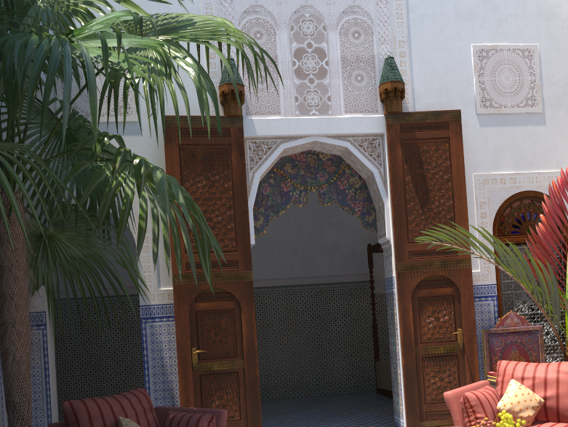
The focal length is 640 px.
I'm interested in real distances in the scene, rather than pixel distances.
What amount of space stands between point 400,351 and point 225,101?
2254 mm

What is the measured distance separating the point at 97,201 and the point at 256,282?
3254mm

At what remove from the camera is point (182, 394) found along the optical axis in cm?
439

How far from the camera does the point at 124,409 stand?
3458 mm

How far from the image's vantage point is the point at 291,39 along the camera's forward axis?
16.5ft

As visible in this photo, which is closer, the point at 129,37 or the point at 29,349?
the point at 129,37

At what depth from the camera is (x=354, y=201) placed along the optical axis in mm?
5171

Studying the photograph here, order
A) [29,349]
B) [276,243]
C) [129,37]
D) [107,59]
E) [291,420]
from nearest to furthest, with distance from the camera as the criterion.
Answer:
1. [107,59]
2. [129,37]
3. [29,349]
4. [291,420]
5. [276,243]

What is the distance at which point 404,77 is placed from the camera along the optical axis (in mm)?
5078

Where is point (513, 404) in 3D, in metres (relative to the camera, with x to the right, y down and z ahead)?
(1.31, 1.08, 3.49)

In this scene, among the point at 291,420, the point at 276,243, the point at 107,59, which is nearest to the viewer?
the point at 107,59

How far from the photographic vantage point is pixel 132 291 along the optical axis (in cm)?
729

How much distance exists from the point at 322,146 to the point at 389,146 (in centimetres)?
52

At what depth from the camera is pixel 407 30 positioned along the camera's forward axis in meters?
5.14

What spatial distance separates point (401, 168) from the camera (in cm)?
487

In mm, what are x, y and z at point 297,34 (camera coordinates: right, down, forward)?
(103, -1328, 5038)

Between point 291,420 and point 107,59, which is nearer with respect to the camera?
point 107,59

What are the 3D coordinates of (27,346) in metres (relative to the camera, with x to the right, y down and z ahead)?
(-1.35, 0.70, 3.33)

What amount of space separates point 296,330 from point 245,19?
371cm

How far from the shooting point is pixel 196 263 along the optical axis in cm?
457

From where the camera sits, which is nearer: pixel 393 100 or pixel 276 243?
pixel 393 100

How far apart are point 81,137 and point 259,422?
7.42 ft

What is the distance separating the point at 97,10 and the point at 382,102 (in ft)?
7.74
